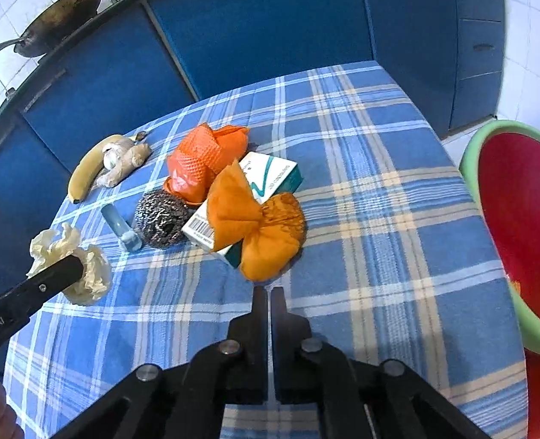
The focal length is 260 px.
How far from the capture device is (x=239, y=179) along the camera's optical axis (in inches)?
5.49

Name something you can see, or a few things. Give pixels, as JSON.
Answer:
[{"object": "orange net", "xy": [263, 225]}]

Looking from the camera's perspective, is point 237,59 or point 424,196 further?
point 237,59

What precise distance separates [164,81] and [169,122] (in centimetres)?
19.8

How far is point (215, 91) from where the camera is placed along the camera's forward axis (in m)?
0.53

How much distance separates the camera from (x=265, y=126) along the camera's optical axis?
26.8 centimetres

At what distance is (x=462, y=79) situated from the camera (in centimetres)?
66.4

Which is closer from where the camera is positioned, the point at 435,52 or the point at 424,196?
the point at 424,196

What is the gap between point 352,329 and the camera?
130 mm

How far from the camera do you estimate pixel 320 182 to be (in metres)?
0.20

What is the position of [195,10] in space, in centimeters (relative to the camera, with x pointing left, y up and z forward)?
(14.6, 41.5, 38.0)

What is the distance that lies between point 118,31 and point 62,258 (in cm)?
48.3

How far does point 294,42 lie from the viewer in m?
0.49

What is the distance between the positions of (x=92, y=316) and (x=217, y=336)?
0.14m

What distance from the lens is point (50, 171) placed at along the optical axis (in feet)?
1.63

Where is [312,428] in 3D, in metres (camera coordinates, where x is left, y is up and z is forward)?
(-0.022, -0.107, 0.103)

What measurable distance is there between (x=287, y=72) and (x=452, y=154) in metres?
0.73

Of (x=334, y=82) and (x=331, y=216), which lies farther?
(x=334, y=82)
